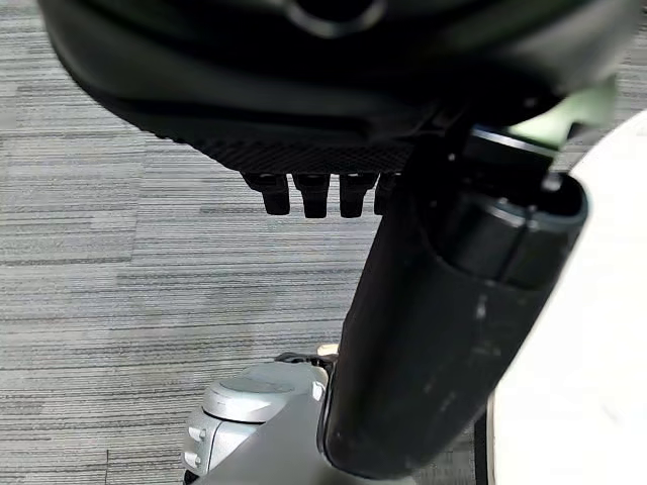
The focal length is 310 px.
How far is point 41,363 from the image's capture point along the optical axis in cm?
56.9

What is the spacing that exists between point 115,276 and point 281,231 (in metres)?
0.340

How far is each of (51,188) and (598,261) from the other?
3.117 ft

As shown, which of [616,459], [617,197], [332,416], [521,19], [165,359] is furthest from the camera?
[165,359]

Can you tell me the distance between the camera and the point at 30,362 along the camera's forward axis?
0.568 metres

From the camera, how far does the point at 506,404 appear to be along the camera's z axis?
0.235 metres

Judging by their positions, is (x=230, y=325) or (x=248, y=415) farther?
(x=230, y=325)

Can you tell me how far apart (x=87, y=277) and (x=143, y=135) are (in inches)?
13.26

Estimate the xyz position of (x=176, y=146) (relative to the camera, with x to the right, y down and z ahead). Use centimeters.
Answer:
(-36.8, -25.0, 71.1)

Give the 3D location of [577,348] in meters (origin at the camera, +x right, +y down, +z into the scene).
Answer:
(0.195, 0.076, 0.250)

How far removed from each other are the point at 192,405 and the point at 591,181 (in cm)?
66.8

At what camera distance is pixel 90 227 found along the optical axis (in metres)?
0.648

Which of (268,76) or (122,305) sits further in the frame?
(122,305)

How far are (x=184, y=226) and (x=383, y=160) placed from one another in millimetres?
673

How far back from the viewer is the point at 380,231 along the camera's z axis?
0.220 ft

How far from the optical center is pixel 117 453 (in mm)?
532

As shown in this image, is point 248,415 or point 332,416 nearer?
point 332,416

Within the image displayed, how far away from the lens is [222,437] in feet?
0.820

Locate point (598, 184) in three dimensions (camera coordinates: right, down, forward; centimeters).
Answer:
(25.0, -6.7, 29.3)

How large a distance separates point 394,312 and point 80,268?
773mm

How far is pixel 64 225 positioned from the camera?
647 mm

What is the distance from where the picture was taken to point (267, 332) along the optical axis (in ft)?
1.987

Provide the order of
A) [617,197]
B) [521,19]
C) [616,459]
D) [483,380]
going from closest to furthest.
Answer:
[521,19]
[483,380]
[616,459]
[617,197]
